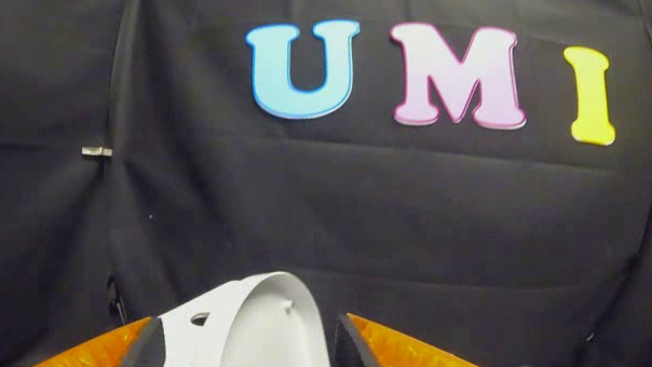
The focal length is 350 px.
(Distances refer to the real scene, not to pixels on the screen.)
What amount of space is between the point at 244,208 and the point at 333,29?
2.056 ft

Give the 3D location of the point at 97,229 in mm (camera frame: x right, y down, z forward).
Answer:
(-737, 180, 976)

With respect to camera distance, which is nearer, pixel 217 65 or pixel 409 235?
pixel 409 235

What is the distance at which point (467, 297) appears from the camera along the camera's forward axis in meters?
0.830

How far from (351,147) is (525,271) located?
1.964ft

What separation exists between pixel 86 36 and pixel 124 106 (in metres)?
0.333

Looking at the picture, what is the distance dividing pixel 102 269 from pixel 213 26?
1.017 m

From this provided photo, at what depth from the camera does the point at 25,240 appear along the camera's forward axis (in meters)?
0.723

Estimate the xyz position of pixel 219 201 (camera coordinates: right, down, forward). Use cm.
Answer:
(-29.3, 5.8, 94.8)

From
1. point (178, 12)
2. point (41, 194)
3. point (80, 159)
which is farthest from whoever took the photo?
point (178, 12)

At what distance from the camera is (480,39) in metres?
0.832

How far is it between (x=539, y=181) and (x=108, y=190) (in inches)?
50.56

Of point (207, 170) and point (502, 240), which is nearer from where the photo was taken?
point (502, 240)

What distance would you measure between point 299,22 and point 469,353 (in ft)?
3.901

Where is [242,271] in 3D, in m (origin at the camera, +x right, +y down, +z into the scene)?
(-0.226, 0.284, 0.942)

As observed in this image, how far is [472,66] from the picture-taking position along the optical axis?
2.731 ft

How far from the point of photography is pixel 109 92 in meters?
1.013

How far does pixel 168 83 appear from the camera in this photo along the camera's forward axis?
3.273 feet

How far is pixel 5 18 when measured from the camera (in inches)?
23.25

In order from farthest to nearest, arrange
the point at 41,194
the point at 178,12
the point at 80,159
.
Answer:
the point at 178,12 → the point at 80,159 → the point at 41,194

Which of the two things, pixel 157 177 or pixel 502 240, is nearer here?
pixel 502 240

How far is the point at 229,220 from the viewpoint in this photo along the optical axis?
946 mm

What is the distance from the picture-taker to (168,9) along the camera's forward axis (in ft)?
3.429
